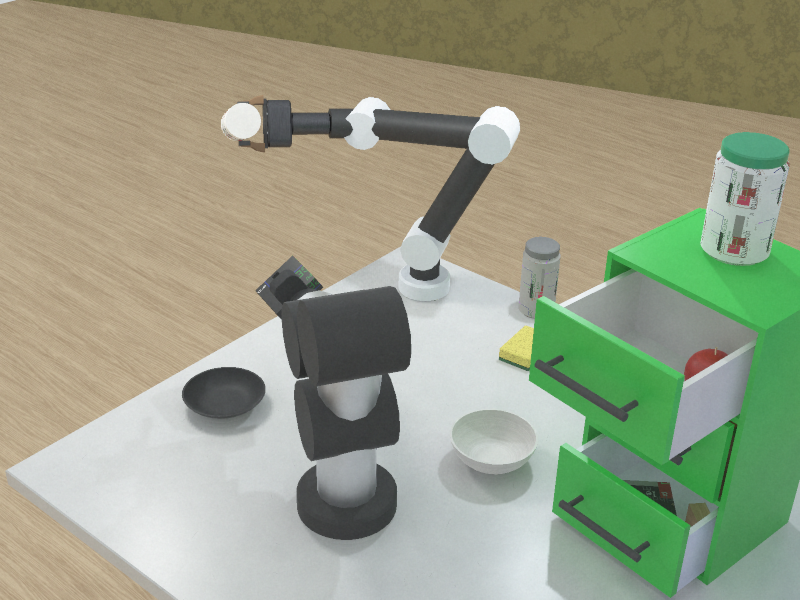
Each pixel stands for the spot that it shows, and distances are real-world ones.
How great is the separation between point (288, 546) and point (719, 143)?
3.596 m

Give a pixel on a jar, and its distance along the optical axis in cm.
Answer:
(538, 273), 194.2 cm

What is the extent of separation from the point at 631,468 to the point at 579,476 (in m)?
0.184

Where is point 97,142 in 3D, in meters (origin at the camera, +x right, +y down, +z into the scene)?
(-1.230, -0.641, 4.528)

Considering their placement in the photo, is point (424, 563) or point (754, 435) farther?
point (424, 563)

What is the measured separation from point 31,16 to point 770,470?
5.333 meters

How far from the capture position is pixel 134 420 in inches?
68.15

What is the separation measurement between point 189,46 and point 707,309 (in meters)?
4.567

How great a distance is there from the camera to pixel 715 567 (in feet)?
4.765

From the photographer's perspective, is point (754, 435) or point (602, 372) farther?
point (754, 435)

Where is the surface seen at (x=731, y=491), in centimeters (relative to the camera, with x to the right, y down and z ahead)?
(41.1, 23.7, 137.9)

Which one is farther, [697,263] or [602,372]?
[697,263]

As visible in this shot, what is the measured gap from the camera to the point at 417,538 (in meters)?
1.524

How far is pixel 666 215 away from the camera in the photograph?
407.3 centimetres

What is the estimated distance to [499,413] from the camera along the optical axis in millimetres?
1697

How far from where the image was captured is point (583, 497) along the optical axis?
4.901 feet

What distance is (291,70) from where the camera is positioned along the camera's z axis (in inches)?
207.17

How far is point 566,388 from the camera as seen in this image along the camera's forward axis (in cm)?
132.7
